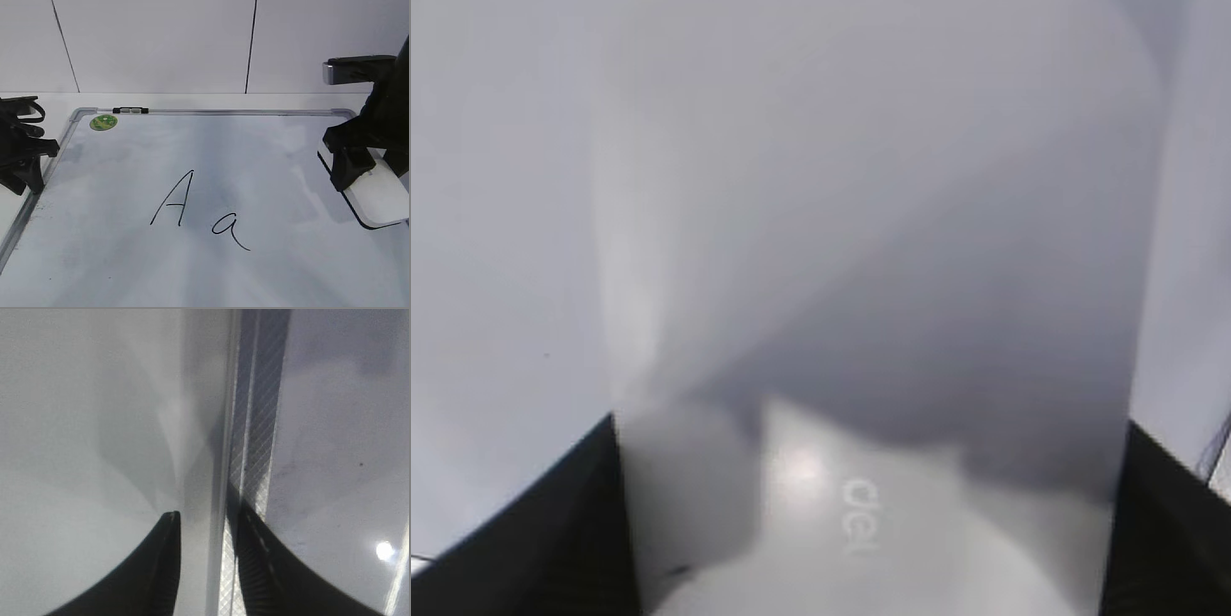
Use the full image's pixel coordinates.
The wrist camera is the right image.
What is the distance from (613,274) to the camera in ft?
0.787

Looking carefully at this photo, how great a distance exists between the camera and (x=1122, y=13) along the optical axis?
20.4 cm

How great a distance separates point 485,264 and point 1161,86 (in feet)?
0.630

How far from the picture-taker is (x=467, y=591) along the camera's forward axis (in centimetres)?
7.7

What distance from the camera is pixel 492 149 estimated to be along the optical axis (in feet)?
0.761

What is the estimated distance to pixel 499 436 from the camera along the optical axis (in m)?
0.260

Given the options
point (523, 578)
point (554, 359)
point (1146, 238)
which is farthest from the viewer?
point (554, 359)

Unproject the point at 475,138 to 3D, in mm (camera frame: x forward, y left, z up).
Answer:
(231, 94, 46)

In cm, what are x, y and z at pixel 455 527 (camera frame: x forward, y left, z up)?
(27.1, 11.5, -6.9)

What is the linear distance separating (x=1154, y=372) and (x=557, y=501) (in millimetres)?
188

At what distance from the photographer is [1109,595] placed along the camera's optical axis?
3.98 inches

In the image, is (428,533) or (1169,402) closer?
(1169,402)

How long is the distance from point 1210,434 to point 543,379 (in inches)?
7.80

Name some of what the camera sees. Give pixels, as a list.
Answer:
- eraser (866, 246)

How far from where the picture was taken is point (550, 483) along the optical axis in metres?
0.097

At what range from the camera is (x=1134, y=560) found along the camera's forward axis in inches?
3.63

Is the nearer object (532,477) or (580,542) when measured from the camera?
(580,542)
